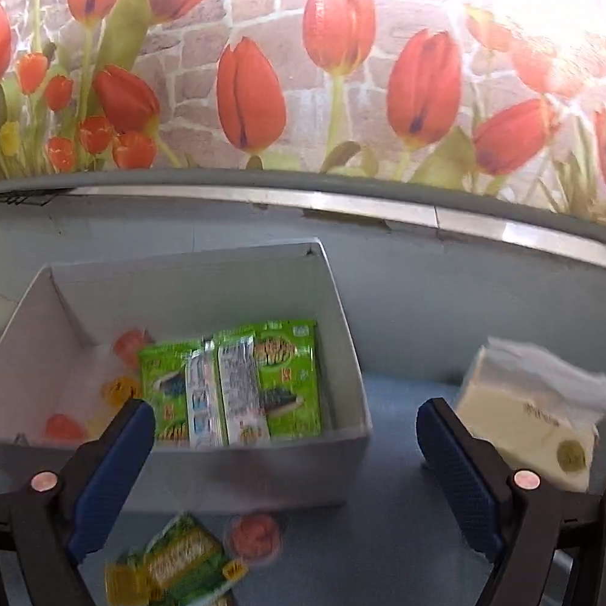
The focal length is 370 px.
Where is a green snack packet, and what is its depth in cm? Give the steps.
Pixel: (283, 347)
Edge pixels: (221, 385), (317, 376)
Size in the image = √((317 − 221)² + (385 − 376)²) = 96 px
Physical size ≈ 8.5 cm
Distance from the camera = focal length × physical size / size in the image = 370 × 8.5 / 96 = 32.8 cm
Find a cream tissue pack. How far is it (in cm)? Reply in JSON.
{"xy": [532, 404], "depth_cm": 23.0}
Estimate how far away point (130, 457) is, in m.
0.089
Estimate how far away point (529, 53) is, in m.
0.192
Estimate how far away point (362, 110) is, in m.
0.266
